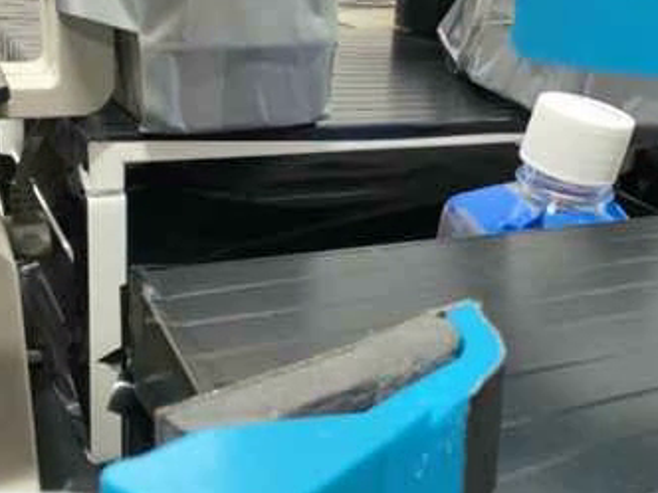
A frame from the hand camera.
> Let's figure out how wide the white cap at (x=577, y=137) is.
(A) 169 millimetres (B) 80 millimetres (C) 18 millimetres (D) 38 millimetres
(D) 38 millimetres
